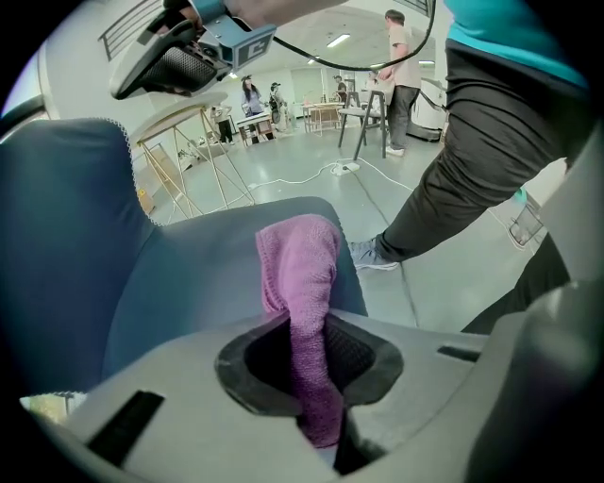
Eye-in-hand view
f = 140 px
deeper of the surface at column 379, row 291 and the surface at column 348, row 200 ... The surface at column 348, row 200.
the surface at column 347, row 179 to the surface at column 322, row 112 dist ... 214.3 centimeters.
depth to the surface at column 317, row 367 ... 7.8 centimeters.
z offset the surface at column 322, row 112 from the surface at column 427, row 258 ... 153.1 centimeters.
